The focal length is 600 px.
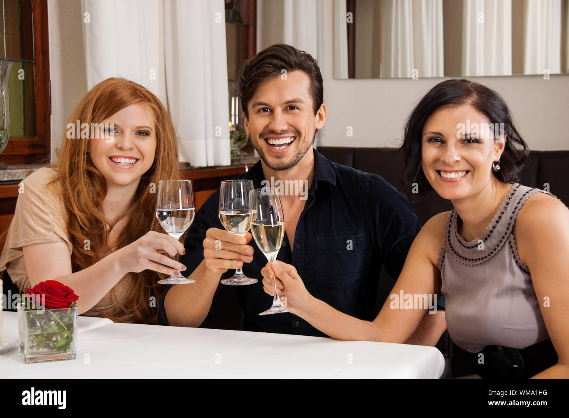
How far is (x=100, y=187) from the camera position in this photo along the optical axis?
1790 millimetres

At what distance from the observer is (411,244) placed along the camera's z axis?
1.68 meters

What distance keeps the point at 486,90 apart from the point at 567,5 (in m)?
1.99

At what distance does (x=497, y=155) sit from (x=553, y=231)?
0.26 meters

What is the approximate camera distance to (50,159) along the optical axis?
7.61 ft

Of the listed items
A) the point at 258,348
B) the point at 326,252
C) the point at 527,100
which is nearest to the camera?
the point at 258,348

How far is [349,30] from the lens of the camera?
375 centimetres

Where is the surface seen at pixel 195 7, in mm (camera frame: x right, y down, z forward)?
(-417, -948, 2809)

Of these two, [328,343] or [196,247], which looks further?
[196,247]

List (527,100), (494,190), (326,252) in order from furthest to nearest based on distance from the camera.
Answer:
1. (527,100)
2. (326,252)
3. (494,190)

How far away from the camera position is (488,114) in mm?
1447

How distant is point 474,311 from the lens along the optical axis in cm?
138

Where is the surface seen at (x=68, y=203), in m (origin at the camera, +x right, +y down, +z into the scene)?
(-0.62, -0.02, 1.71)

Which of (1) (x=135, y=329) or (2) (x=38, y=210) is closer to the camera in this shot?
(1) (x=135, y=329)

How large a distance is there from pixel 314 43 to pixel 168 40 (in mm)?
1165

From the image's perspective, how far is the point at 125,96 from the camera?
1764 mm

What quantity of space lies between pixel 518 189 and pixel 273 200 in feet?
2.00

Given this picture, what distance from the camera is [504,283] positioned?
1352 mm

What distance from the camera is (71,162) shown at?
1.79 metres

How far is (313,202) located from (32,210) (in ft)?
2.66

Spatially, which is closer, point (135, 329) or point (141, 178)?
point (135, 329)

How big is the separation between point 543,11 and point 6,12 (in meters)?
2.57

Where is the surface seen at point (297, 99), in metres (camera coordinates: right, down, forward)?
(0.04, -0.34, 1.84)
